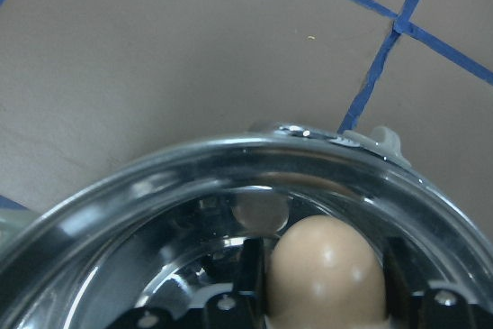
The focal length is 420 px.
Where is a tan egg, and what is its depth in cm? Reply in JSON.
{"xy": [325, 276], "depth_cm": 13.7}
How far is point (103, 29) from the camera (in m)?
0.268
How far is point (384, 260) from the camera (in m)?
0.153
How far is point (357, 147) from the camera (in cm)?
17.1
